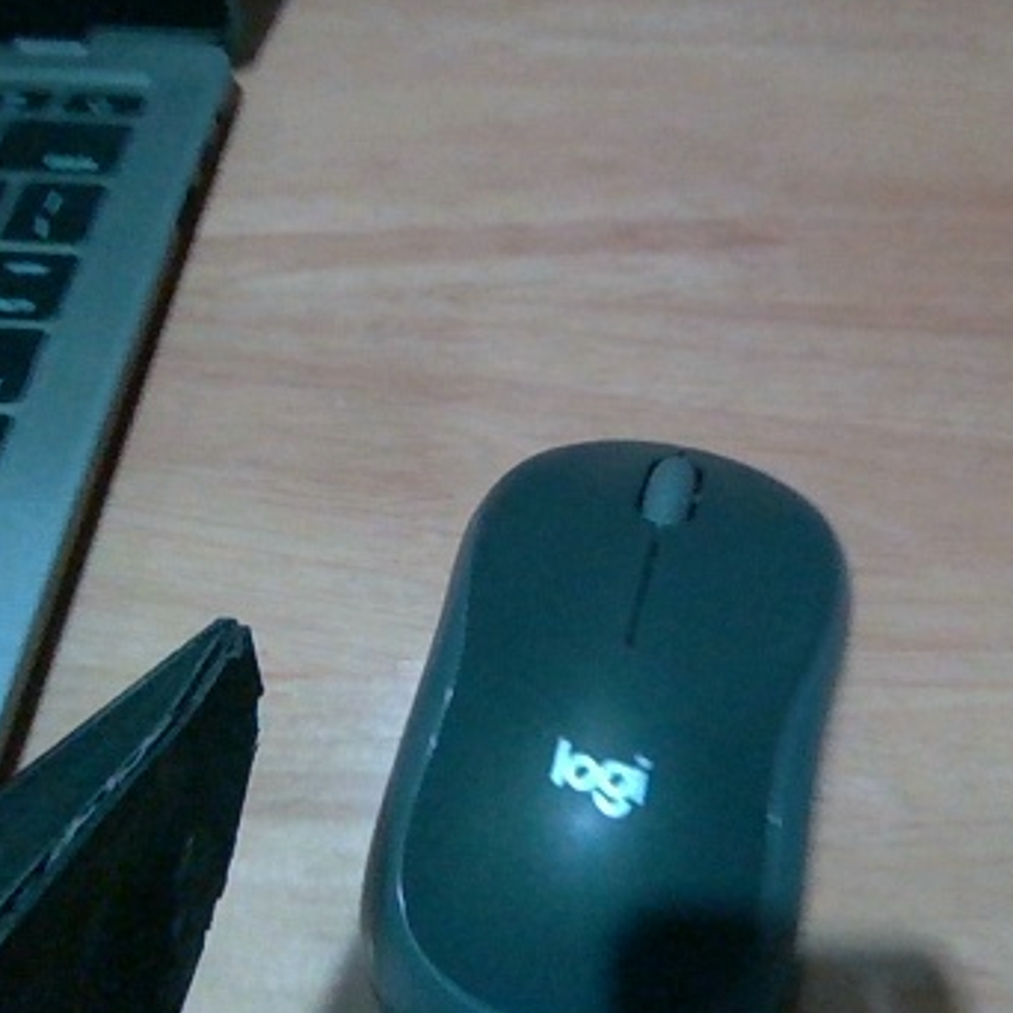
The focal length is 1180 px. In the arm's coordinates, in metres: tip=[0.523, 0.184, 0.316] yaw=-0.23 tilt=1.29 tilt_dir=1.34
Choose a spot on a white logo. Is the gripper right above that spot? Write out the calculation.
White logo: at (599, 774)
Where the gripper would land: (697, 895)
Offset right in the image ≈ -0.012 m
Offset up in the image ≈ 0.012 m
Image right, in the arm's axes = (cos(yaw), sin(yaw)) = (cos(-0.23), sin(-0.23)) = (0.974, -0.228)
Image up, in the arm's axes = (-sin(yaw), cos(yaw)) = (0.228, 0.974)
Move = offset right × image right + offset up × image up = -0.012 × (0.974, -0.228) + 0.012 × (0.228, 0.974) = (-0.009, 0.014) m
Goal = tip + move = (0.523, 0.184) + (-0.009, 0.014) = (0.514, 0.198) m
Distance to move = √((-0.009)² + 0.014²) = 0.017 m
Lined up (within 0.02 m)? 0.017 < 0.02, so yes
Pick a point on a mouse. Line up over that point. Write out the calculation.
Mouse: at (617, 700)
Where the gripper would land: (697, 895)
Offset right in the image ≈ -0.010 m
Offset up in the image ≈ 0.021 m
Image right, in the arm's axes = (cos(yaw), sin(yaw)) = (cos(-0.23), sin(-0.23)) = (0.974, -0.228)
Image up, in the arm's axes = (-sin(yaw), cos(yaw)) = (0.228, 0.974)
Move = offset right × image right + offset up × image up = -0.010 × (0.974, -0.228) + 0.021 × (0.228, 0.974) = (-0.005, 0.023) m
Goal = tip + move = (0.523, 0.184) + (-0.005, 0.023) = (0.518, 0.207) m
Distance to move = √((-0.005)² + 0.023²) = 0.024 m
Lined up before the move (within 0.02 m)? 0.024 ≥ 0.02, so no
